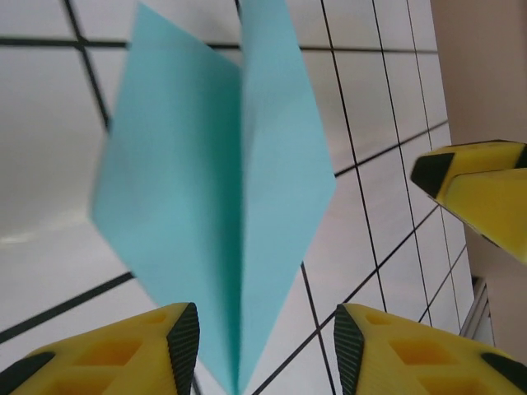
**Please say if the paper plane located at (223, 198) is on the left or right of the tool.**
That's left.

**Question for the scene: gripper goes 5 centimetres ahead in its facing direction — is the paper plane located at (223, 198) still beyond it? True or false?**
true

